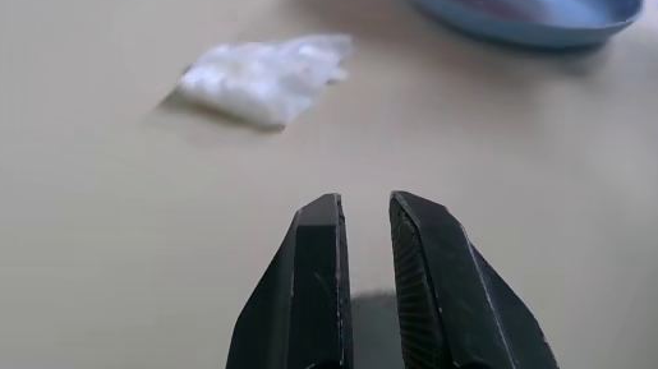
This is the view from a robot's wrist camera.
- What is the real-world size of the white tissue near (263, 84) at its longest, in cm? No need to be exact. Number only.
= 9
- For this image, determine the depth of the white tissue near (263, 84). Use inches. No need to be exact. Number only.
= 11
